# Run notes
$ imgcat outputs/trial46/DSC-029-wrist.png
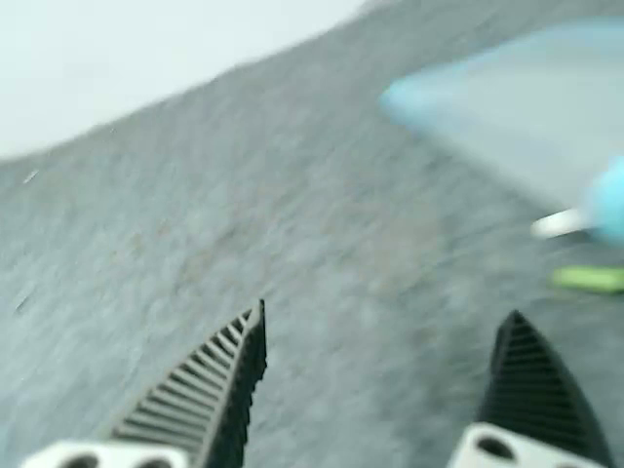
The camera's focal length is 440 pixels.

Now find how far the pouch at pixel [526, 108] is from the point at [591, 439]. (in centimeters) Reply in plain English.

The pouch at pixel [526, 108] lies at a distance from the point at [591, 439] of about 23.5 cm.

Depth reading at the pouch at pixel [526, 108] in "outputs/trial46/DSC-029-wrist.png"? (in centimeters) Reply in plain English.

The distance between the lens and the pouch at pixel [526, 108] in "outputs/trial46/DSC-029-wrist.png" is 26.5 cm.

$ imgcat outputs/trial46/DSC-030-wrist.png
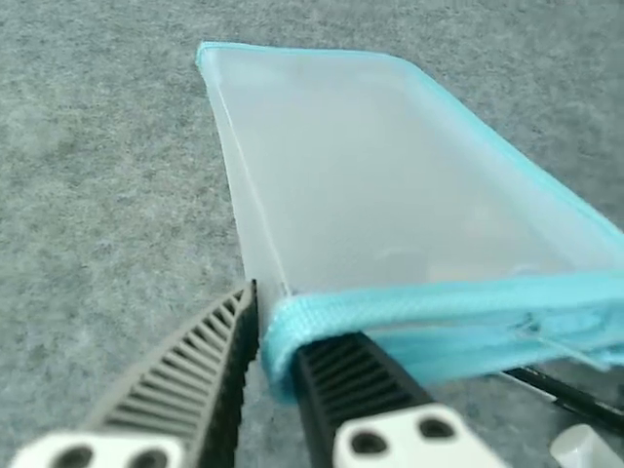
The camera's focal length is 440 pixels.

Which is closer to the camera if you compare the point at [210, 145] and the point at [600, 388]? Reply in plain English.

Looking at the point at [210, 145] and the point at [600, 388], the camera sits closer to the point at [600, 388].

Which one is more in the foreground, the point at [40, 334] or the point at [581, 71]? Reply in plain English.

Comparing how far the point at [40, 334] and the point at [581, 71] are from the camera, the nearer is the point at [40, 334].

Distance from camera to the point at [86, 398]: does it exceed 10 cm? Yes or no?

yes

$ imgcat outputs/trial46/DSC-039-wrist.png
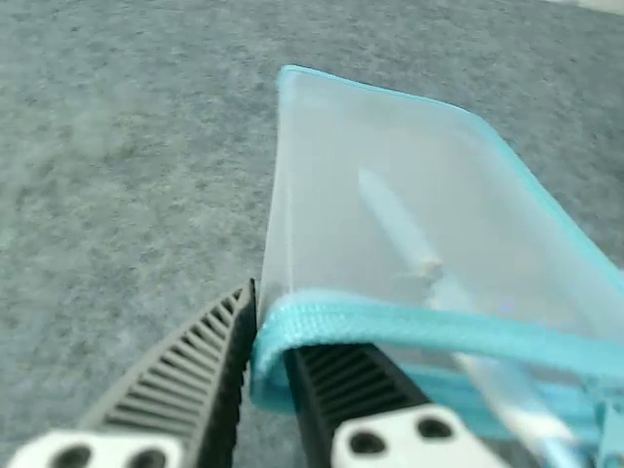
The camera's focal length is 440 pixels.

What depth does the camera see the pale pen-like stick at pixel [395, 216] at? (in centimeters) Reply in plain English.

The camera sees the pale pen-like stick at pixel [395, 216] at a depth of 21.6 cm.

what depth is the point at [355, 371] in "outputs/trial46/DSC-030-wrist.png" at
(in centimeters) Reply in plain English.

Looking through the camera, the point at [355, 371] in "outputs/trial46/DSC-030-wrist.png" is about 9.1 cm away.

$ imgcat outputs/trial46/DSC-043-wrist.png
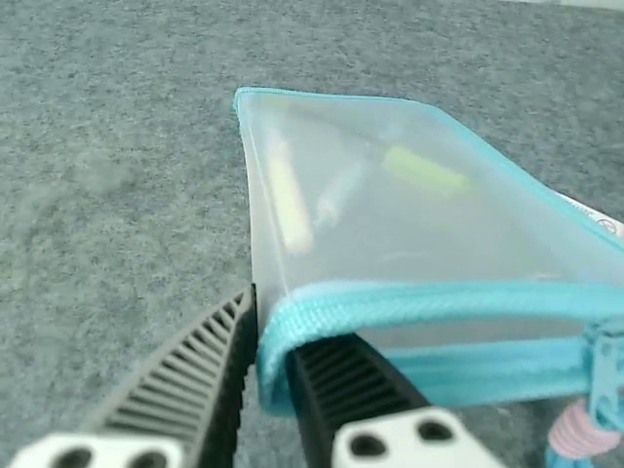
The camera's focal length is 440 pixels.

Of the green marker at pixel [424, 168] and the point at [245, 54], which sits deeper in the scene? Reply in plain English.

Of the green marker at pixel [424, 168] and the point at [245, 54], the one sitting further away is the point at [245, 54].

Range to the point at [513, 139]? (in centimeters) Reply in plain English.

The camera is separated from the point at [513, 139] by 26.3 cm.

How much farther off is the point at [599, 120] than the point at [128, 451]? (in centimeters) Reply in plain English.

Taking the point at [128, 451] as the reference, the point at [599, 120] is farther away by 19.8 cm.

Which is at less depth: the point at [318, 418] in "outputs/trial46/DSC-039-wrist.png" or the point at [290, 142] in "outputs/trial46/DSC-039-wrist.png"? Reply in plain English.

When the point at [318, 418] in "outputs/trial46/DSC-039-wrist.png" and the point at [290, 142] in "outputs/trial46/DSC-039-wrist.png" are compared by distance to the camera, the closer is the point at [318, 418] in "outputs/trial46/DSC-039-wrist.png".

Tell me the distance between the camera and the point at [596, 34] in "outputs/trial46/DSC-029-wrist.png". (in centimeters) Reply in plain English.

The z-distance from the camera to the point at [596, 34] in "outputs/trial46/DSC-029-wrist.png" is 27.7 cm.

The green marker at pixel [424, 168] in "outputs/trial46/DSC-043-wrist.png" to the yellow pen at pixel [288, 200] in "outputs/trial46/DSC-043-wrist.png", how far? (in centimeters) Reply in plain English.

The distance separating the green marker at pixel [424, 168] in "outputs/trial46/DSC-043-wrist.png" and the yellow pen at pixel [288, 200] in "outputs/trial46/DSC-043-wrist.png" is roughly 8.1 cm.

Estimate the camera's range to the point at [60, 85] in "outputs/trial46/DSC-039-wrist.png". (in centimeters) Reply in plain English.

Along the camera's viewing axis, the point at [60, 85] in "outputs/trial46/DSC-039-wrist.png" is 25.1 cm out.

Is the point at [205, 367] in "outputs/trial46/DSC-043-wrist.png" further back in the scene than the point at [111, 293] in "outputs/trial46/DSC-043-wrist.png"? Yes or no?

no

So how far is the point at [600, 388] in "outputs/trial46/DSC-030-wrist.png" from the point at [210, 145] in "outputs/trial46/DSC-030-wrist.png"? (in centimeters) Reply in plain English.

From the point at [600, 388] in "outputs/trial46/DSC-030-wrist.png" to the point at [210, 145] in "outputs/trial46/DSC-030-wrist.png" it is 22.2 cm.

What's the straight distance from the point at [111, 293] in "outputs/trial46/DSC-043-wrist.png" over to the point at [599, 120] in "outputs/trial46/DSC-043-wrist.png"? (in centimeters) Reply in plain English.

The vector from the point at [111, 293] in "outputs/trial46/DSC-043-wrist.png" to the point at [599, 120] in "outputs/trial46/DSC-043-wrist.png" has a length of 29.2 cm.

